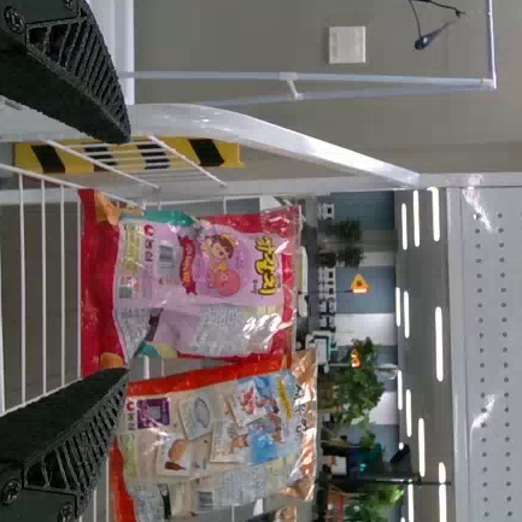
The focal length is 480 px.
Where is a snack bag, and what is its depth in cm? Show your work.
Position in the image: (188, 458)
Edges: (111, 468), (314, 429)
Apparent size = sqrt((314 - 111)^2 + (468 - 429)^2) = 207 px
Physical size: about 20.0 cm
Depth = focal length * physical size / apparent size = 480 * 20.0 / 207 = 46.4 cm
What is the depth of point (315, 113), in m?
1.542
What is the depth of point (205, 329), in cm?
44.1
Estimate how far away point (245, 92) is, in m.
1.560
